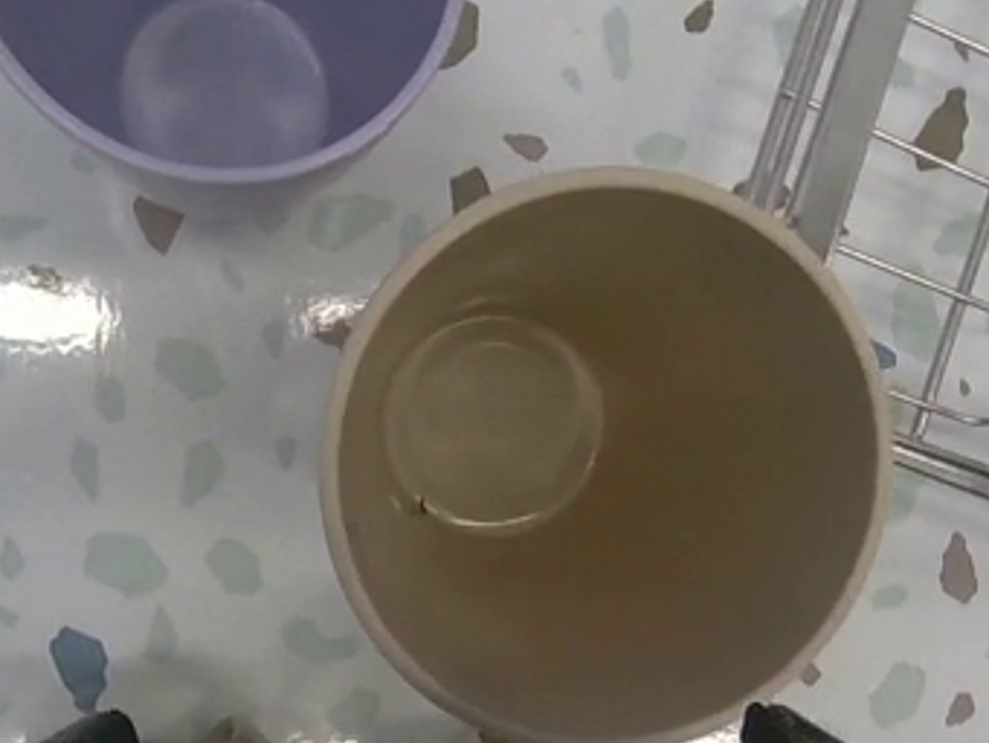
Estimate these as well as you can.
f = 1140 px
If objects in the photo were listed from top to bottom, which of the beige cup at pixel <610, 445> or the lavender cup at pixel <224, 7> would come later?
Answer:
the beige cup
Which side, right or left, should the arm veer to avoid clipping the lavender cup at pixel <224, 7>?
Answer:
right
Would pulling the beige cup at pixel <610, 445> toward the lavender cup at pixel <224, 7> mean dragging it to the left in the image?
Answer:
yes
